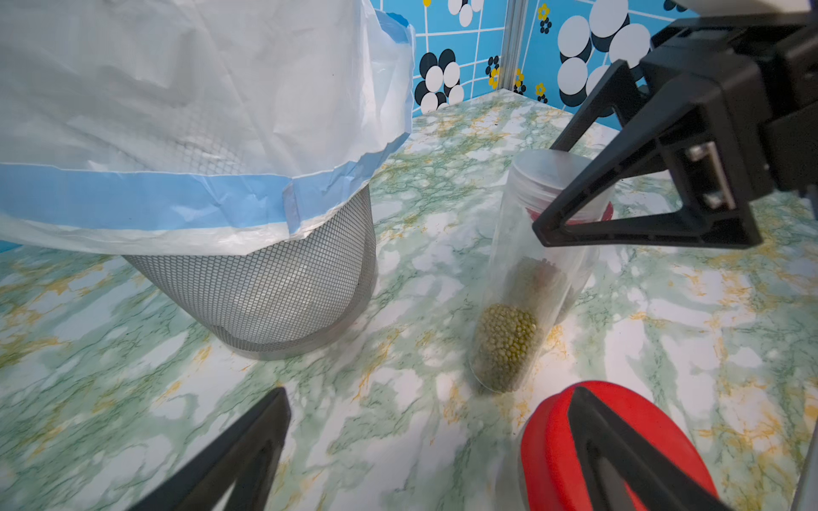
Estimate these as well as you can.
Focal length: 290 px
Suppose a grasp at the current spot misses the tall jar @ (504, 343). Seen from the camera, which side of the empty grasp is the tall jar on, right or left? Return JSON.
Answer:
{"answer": "right"}
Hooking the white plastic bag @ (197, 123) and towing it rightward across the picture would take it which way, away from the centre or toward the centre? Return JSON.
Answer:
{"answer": "toward the centre"}
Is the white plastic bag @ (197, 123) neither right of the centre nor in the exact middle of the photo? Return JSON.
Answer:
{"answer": "yes"}
